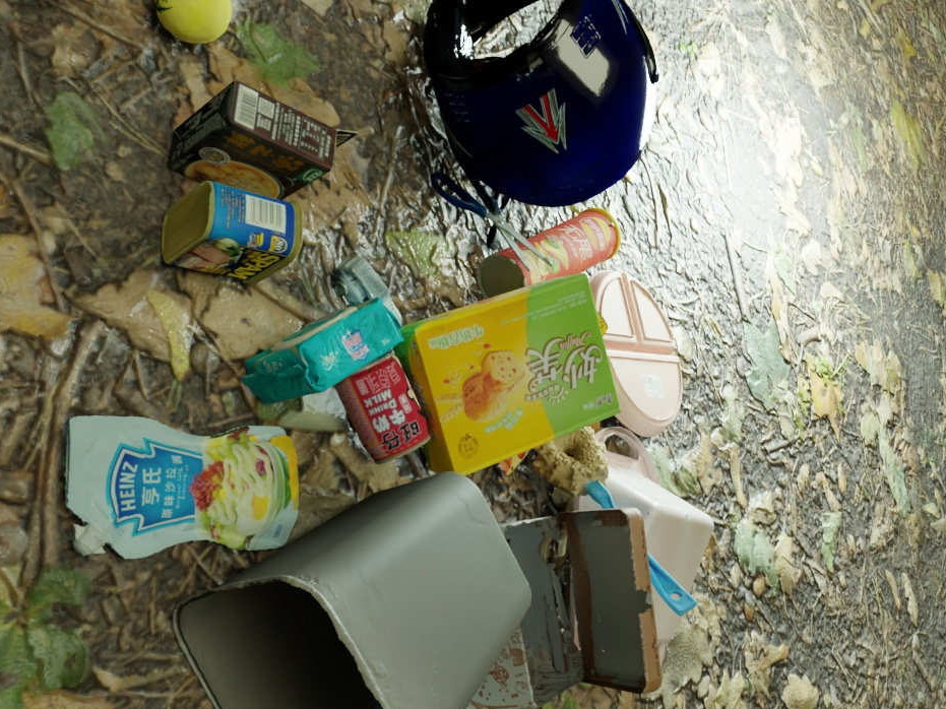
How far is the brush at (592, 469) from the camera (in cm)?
99.8
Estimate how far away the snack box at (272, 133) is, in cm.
83.5
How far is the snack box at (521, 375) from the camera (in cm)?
96.5
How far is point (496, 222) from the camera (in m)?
1.052
